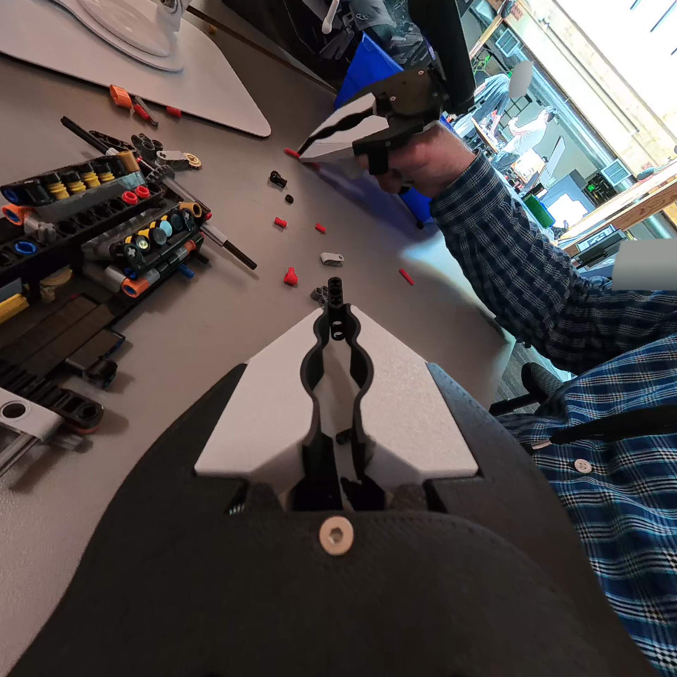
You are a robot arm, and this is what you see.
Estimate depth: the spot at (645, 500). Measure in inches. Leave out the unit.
7.0
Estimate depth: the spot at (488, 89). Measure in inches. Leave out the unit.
137.6
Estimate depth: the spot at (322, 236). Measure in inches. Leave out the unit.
11.0
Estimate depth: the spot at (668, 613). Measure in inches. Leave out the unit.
5.5
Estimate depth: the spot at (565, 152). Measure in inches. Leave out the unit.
189.4
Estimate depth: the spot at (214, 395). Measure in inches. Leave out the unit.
3.2
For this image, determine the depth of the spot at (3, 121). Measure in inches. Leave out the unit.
5.8
